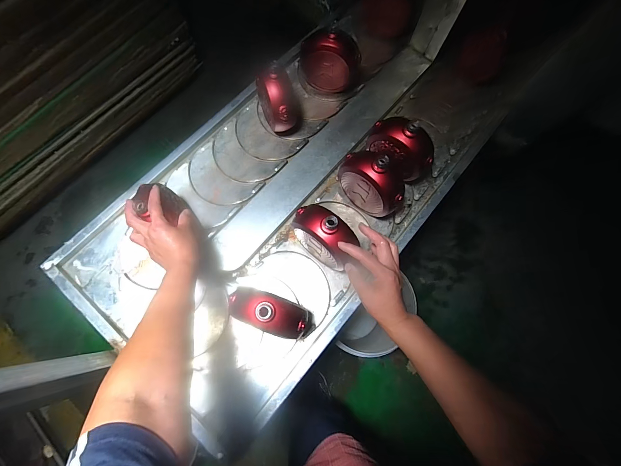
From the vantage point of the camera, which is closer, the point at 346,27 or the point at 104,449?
the point at 104,449

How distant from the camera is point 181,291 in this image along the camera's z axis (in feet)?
1.324

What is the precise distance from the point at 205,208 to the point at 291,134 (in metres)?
0.273

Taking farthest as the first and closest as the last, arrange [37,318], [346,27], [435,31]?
1. [37,318]
2. [346,27]
3. [435,31]

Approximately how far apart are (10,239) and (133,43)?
101.0cm

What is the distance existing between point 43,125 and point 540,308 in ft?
6.686

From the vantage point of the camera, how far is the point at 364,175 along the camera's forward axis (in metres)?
0.546

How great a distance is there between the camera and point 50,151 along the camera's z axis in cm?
114.9

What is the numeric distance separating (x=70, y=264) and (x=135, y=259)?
135 millimetres

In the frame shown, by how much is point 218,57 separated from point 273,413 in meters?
1.488

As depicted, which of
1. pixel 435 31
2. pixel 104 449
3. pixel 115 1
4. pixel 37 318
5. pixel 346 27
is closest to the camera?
pixel 104 449

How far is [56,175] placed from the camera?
122.8 centimetres

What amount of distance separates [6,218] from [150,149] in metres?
0.651

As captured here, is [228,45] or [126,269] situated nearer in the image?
[126,269]

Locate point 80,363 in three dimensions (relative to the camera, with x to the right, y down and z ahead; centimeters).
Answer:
(-36.4, 20.6, 44.5)

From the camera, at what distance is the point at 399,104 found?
2.463 ft

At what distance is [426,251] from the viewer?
132.0 cm

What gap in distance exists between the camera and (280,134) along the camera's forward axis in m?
0.704

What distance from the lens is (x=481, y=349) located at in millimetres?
1224

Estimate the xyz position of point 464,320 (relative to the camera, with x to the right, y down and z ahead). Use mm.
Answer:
(662, 377, 1277)

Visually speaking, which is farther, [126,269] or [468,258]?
[468,258]

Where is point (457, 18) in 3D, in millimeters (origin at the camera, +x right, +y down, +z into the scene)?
(325, -478, 655)

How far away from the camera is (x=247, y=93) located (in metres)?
0.716
